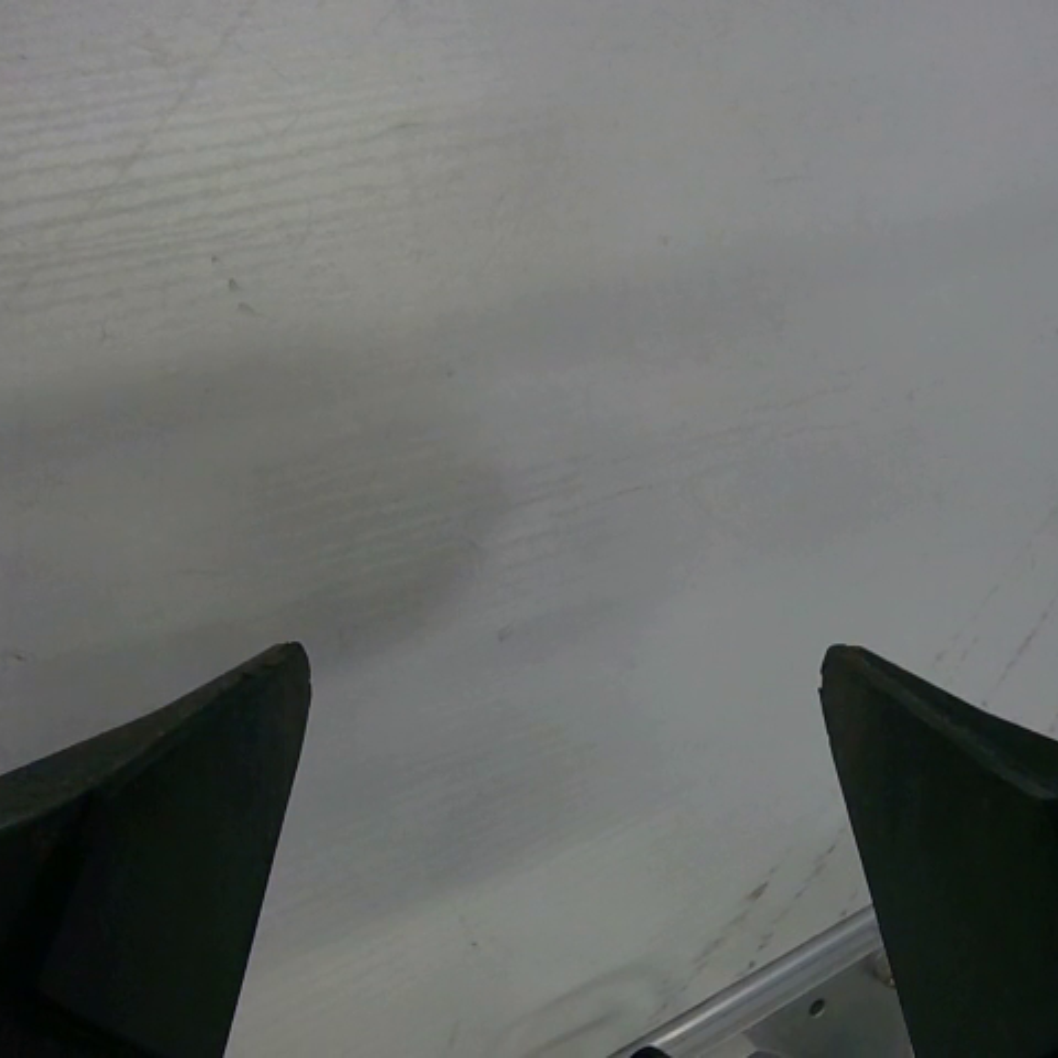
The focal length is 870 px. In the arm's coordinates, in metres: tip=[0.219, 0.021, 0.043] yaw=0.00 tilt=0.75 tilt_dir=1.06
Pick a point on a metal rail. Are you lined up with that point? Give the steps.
Metal rail: pixel (763, 992)
Spot straight below the gripper: (464, 559)
Gap right in the picture: about 0.079 m
Gap up in the picture: about -0.134 m
Picture right, in the arm's axes = (cos(yaw), sin(yaw)) = (cos(0.00), sin(0.00)) = (1.000, 0.000)
Picture up, in the arm's axes = (-sin(yaw), cos(yaw)) = (0.000, 1.000)
Move = gap right * picture right + gap up * picture up = 0.079 * (1.000, 0.000) + (-0.134) * (0.000, 1.000) = (0.079, -0.134) m
Target = tip + move = (0.219, 0.021) + (0.079, -0.134) = (0.298, -0.113) m
Distance to move = sqrt(0.079^2 + (-0.134)^2) = 0.156 m
Lined up (within 0.02 m)? 0.156 >= 0.02, so no
